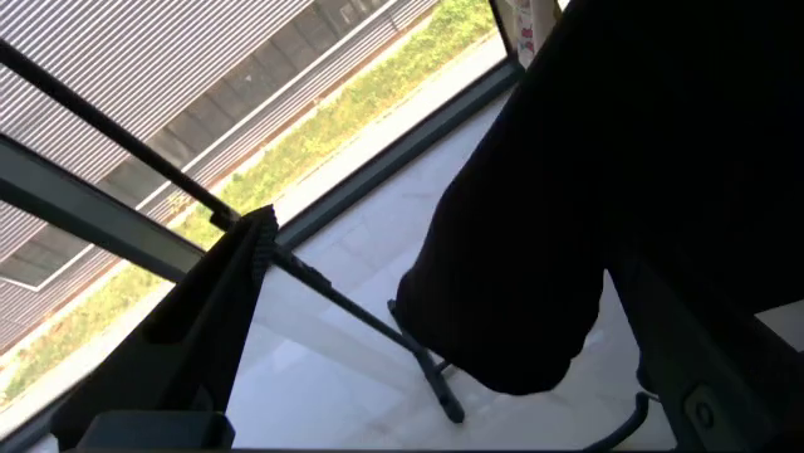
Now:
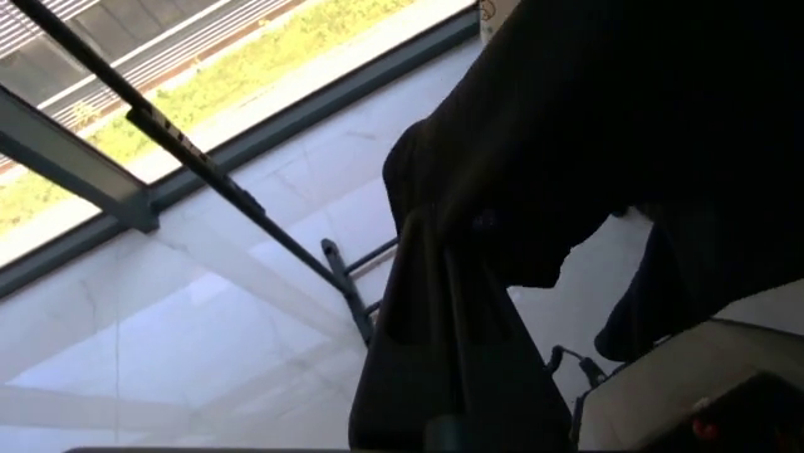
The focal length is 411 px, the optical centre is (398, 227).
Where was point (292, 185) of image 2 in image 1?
[355, 249]
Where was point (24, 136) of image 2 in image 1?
[133, 235]
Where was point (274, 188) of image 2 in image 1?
[338, 256]
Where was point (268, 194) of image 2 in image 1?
[332, 263]
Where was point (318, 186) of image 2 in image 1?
[380, 247]
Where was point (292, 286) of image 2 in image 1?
[363, 347]
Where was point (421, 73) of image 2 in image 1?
[466, 127]
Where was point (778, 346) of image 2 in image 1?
out of view
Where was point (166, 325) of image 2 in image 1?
[253, 393]
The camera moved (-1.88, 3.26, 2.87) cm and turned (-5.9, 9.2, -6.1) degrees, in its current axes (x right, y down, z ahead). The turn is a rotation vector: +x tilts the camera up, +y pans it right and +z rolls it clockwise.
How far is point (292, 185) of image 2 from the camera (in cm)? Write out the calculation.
Match in image 1: (355, 249)
Lens distortion: small
With the camera's turn undone = (355, 249) rotated by (5.9, -9.2, 6.1) degrees = (287, 198)
Parallax in y = 198 − 185 = 13 px
Pixels from centre = 198 − 227 = -29 px
Depth = (focal length × move down − pixels from centre × move ahead) ÷ parallax = (411 × 3.26 − (-29) × 2.87) ÷ 13 = (1339.86 − (-83.23)) ÷ 13 = 1423.09 ÷ 13 = 109.5 cm
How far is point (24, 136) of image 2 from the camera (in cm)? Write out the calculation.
Match in image 1: (133, 235)
Lens distortion: small
With the camera's turn undone = (133, 235) rotated by (5.9, -9.2, 6.1) degrees = (28, 155)
Parallax in y = 155 − 136 = 19 px
Pixels from centre = 155 − 227 = -72 px
Depth = (focal length × move down − pixels from centre × move ahead) ÷ parallax = (411 × 3.26 − (-72) × 2.87) ÷ 19 = (1339.86 − (-206.64)) ÷ 19 = 1546.5 ÷ 19 = 81.4 cm
